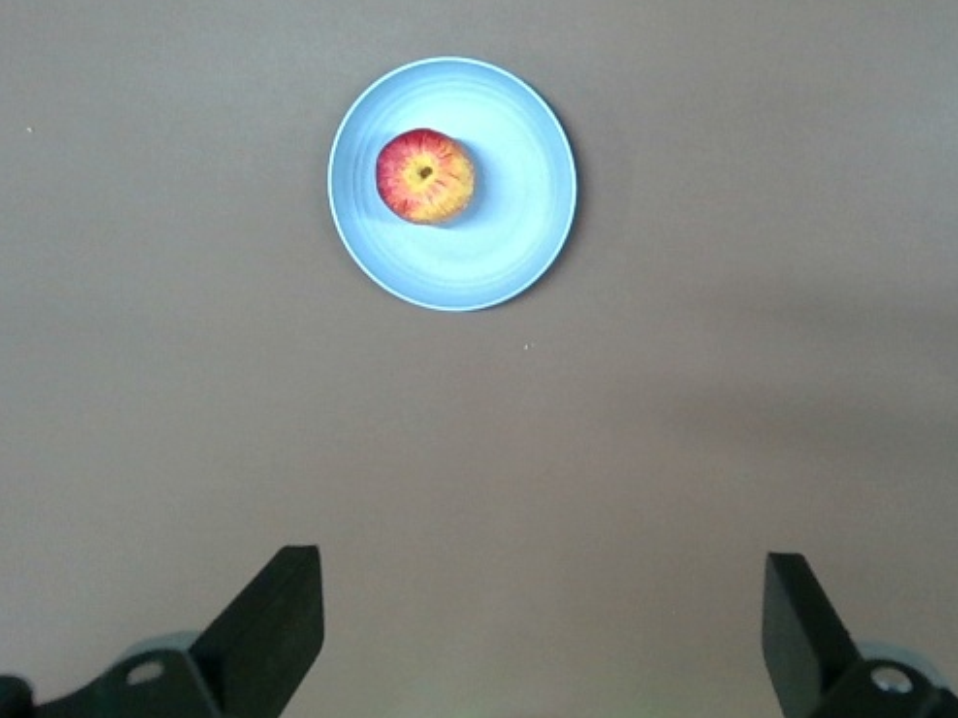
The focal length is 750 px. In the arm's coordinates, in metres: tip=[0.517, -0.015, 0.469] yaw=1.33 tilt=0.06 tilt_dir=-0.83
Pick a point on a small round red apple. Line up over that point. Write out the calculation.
Small round red apple: at (423, 169)
Spot straight below the gripper: (599, 308)
Gap right in the image ≈ -0.127 m
Gap up in the image ≈ 0.115 m
Image right, in the arm's axes = (cos(yaw), sin(yaw)) = (cos(1.33), sin(1.33)) = (0.238, 0.971)
Image up, in the arm's axes = (-sin(yaw), cos(yaw)) = (-0.971, 0.238)
Move = gap right × image right + gap up × image up = -0.127 × (0.238, 0.971) + 0.115 × (-0.971, 0.238) = (-0.142, -0.096) m
New position = tip + move = (0.517, -0.015) + (-0.142, -0.096) = (0.375, -0.111) m
Length of the move = √((-0.142)² + (-0.096)²) = 0.171 m
Already lined up (within 0.02 m)? 0.171 ≥ 0.02, so no
